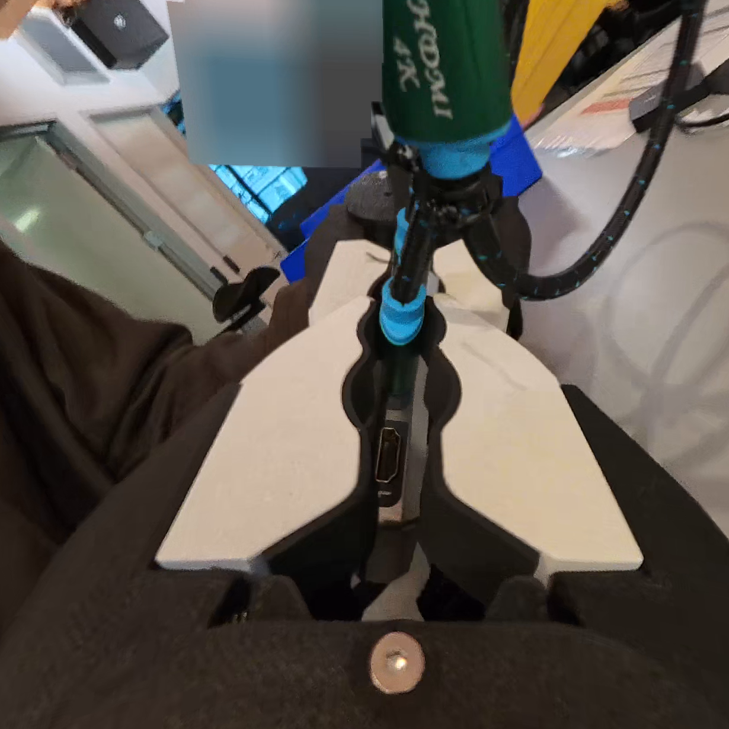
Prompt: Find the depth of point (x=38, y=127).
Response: Point (x=38, y=127) sits about 283.5 centimeters away.

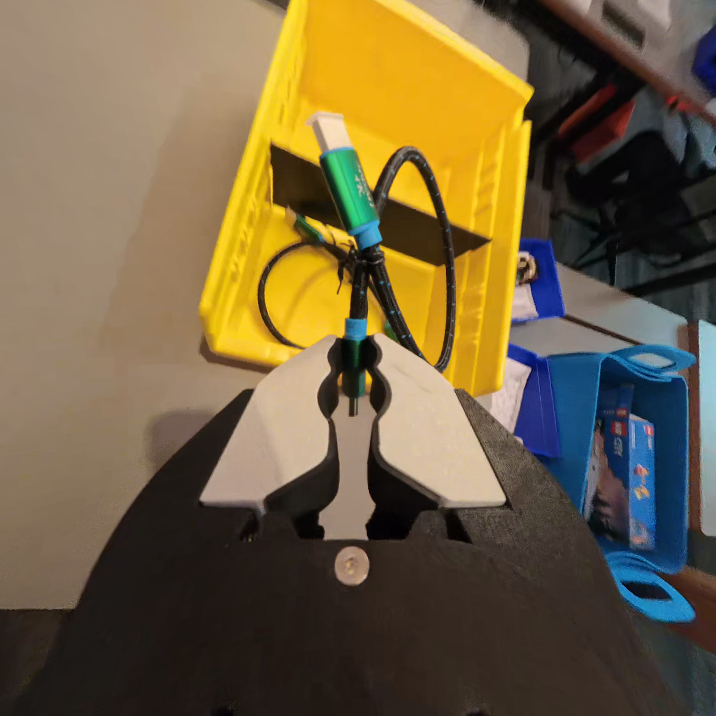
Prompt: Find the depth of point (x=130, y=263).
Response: Point (x=130, y=263) sits about 24.6 centimeters away.

